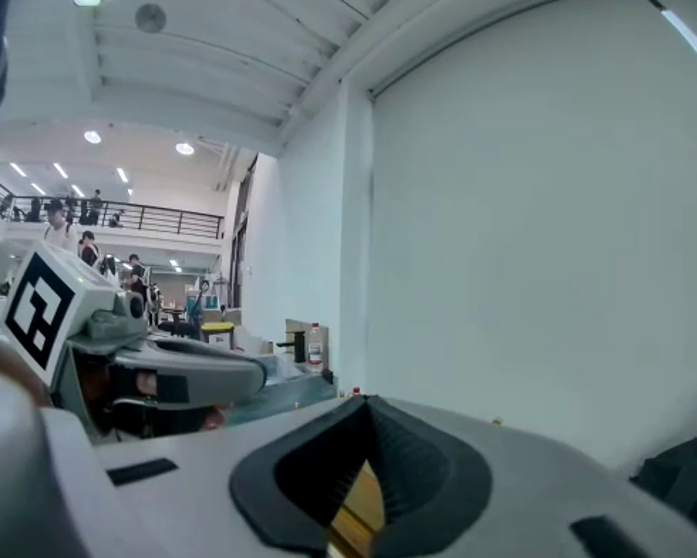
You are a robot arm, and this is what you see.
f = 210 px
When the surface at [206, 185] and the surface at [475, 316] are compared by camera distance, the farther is the surface at [206, 185].
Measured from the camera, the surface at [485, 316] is 668 mm away.
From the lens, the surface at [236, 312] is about 3277 mm away.
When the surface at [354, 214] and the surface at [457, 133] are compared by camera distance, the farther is the surface at [354, 214].
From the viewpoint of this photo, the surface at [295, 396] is 840 mm away.
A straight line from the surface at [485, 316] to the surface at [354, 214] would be 821 mm long.
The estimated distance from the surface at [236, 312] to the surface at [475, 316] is 3474 mm.
